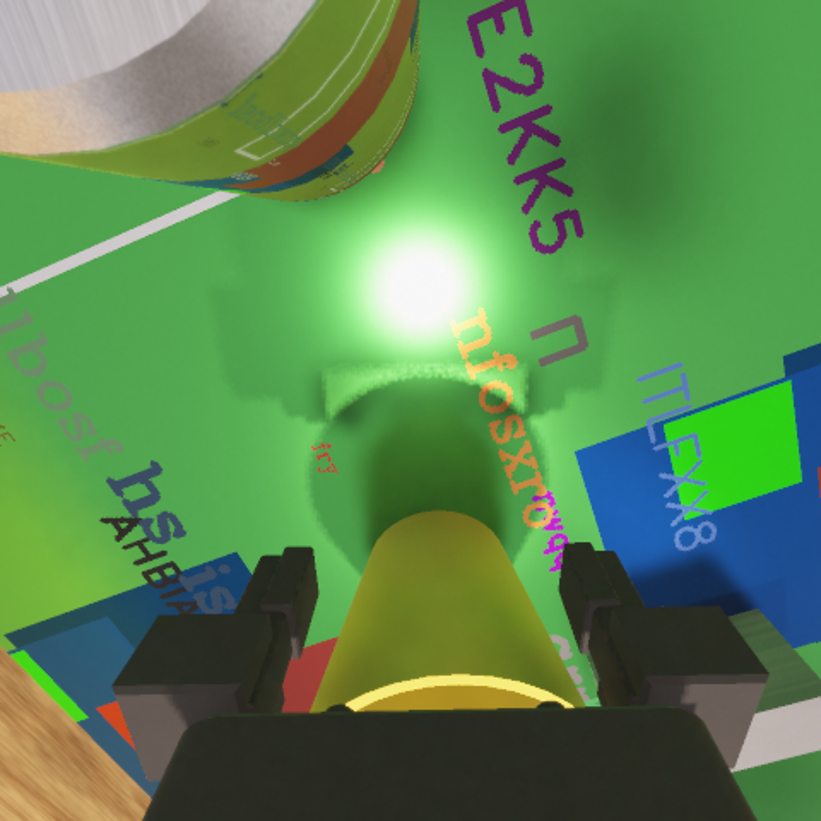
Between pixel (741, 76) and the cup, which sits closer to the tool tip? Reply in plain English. It's the cup.
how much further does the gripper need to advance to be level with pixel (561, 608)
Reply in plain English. 0.055 m.
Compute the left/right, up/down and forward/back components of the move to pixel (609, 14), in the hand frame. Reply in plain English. Looks like 0.048 m right, 0.137 m up and 0.060 m forward.
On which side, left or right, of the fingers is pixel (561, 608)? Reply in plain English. Right, that's it.
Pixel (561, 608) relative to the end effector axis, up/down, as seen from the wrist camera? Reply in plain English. Approximately 0.070 m down.
